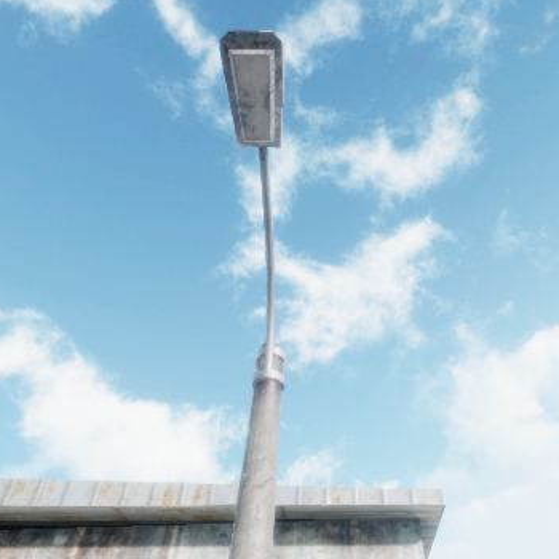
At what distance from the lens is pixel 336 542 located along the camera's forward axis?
9321 mm

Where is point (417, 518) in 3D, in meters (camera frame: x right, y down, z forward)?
(2.75, 4.71, 9.43)

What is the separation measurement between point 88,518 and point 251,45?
31.3ft

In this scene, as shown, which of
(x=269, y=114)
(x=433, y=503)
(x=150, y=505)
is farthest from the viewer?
(x=150, y=505)

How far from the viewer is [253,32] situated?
162 inches

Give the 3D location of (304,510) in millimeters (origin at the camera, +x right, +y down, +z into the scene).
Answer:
(531, 4413, 9477)

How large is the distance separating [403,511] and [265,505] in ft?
22.2

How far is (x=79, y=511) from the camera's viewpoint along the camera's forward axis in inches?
397

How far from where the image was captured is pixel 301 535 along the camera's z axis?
9504mm

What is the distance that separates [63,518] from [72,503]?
0.67 metres

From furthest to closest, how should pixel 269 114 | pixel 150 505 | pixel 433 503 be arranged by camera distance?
pixel 150 505 > pixel 433 503 > pixel 269 114

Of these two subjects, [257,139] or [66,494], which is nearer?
[257,139]

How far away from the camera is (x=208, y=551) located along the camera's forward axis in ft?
31.3

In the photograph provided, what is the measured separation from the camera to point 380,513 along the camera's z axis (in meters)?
9.38

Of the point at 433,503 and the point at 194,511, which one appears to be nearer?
the point at 433,503

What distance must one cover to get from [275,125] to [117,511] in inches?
336

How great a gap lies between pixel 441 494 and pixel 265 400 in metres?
6.51

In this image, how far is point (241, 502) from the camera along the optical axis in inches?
146

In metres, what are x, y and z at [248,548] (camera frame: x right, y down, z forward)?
(-0.19, 1.84, 3.42)

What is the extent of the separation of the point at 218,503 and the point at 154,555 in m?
1.50

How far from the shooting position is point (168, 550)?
380 inches

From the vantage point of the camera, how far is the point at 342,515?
9528 mm
